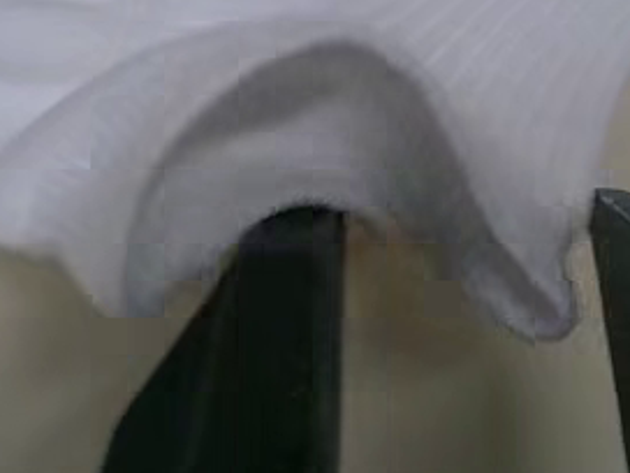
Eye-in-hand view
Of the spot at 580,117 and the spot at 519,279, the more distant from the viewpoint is the spot at 580,117.
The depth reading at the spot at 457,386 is 9.5 cm.
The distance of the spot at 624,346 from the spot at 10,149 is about 6.9 cm.
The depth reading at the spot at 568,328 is 9.5 cm.
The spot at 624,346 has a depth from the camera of 8.5 cm.
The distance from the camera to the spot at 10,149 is 10.5 cm.
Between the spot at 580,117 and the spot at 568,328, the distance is 3.1 cm.
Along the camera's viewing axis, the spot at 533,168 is 10.3 cm out.
